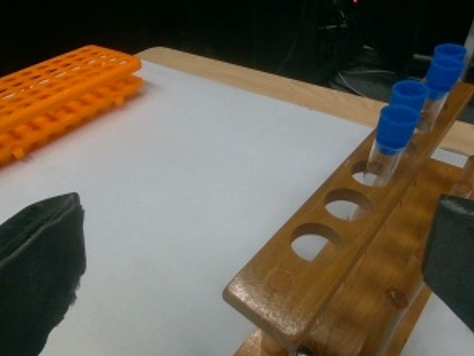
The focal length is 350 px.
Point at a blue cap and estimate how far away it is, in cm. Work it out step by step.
Pixel: (397, 121)
Edges: (387, 152), (402, 107)
Size in the image = sqrt((402 - 387)**2 + (152 - 107)**2) = 47 px
Physical size ~ 2.2 cm
Distance = focal length * physical size / size in the image = 350 * 2.2 / 47 = 16.4 cm
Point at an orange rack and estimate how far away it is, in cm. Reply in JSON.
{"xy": [26, 108], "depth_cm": 37.1}
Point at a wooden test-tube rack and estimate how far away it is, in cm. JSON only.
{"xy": [297, 305], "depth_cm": 13.3}
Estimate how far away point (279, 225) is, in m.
0.277
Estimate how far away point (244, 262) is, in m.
0.254
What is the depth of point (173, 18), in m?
1.541
